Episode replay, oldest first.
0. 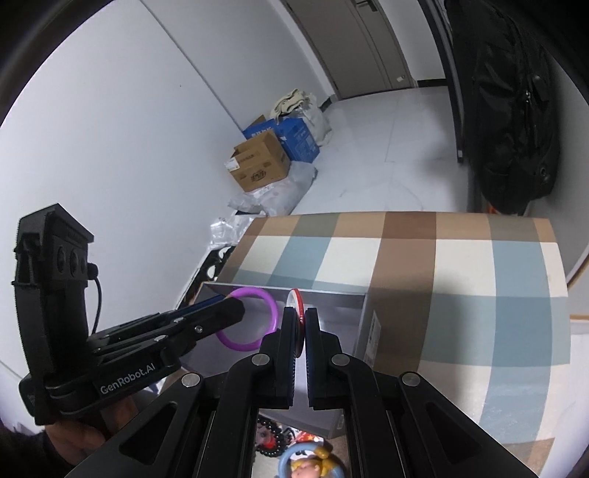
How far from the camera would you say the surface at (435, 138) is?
950 millimetres.
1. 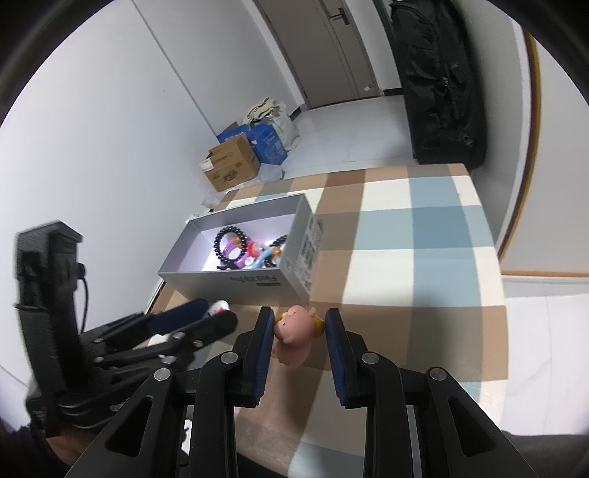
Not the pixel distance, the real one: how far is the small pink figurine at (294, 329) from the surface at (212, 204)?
1228 millimetres.
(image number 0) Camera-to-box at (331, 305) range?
174 millimetres.
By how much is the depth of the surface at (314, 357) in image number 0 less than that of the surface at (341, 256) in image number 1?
152 millimetres.
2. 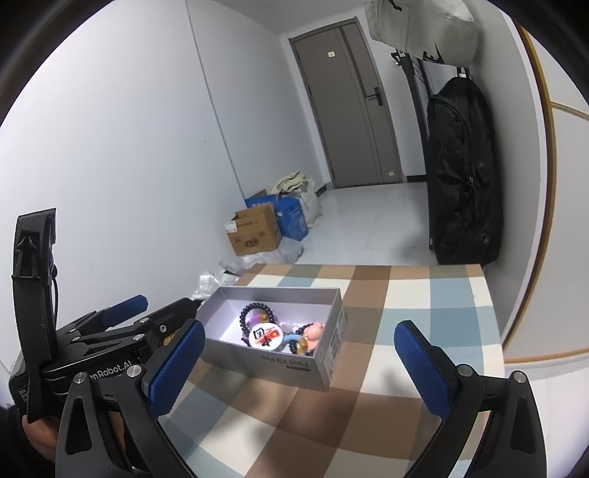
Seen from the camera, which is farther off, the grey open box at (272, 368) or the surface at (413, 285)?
The surface at (413, 285).
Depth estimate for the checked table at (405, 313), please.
259 millimetres.
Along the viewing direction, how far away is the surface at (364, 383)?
193 millimetres.
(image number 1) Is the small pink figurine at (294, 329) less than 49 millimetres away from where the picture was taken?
Nope.
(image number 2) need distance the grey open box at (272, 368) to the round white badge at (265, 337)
60 millimetres.
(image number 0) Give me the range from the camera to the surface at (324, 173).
1183 millimetres.
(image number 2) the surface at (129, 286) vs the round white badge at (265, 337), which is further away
The surface at (129, 286).
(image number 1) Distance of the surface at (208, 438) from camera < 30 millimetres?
Nope.
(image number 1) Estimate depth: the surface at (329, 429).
130 millimetres.
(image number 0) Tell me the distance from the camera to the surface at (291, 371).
76 millimetres.
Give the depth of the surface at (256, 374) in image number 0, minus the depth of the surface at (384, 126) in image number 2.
-1893 millimetres.
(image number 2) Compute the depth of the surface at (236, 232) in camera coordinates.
1225 millimetres.
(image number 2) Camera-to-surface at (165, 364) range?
65 millimetres.
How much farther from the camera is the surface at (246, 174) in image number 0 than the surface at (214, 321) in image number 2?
764 millimetres.
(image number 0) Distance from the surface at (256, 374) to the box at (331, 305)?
111 millimetres.
